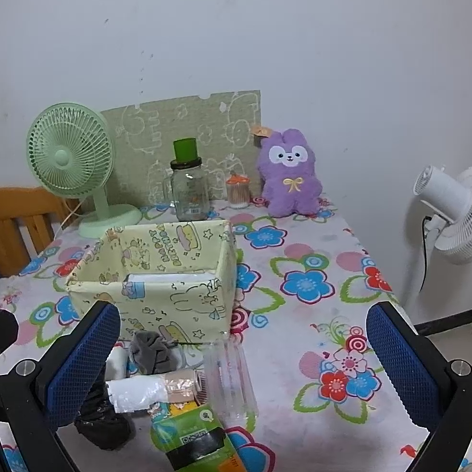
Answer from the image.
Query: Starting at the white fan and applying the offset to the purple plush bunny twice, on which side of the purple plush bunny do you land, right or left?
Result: left
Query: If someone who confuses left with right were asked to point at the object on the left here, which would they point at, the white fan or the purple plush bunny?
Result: the white fan
